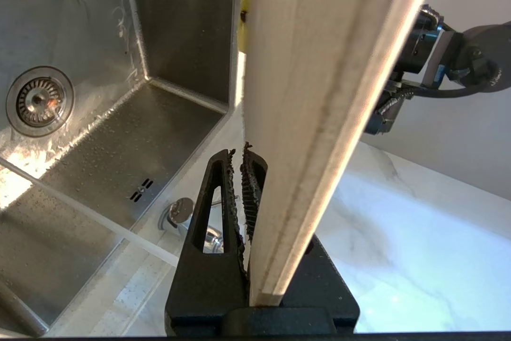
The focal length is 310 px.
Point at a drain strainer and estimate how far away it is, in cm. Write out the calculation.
Position in the image: (40, 93)
Edge pixels: (39, 67), (39, 136)
Span in pixels = 136 − 67 = 69 px
Actual span ≈ 11.1 cm
Distance = focal length × actual span / span in pixels = 310 × 11.1 / 69 = 49.9 cm
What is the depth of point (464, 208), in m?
0.630
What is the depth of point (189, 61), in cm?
59.5
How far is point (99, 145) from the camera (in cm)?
57.6
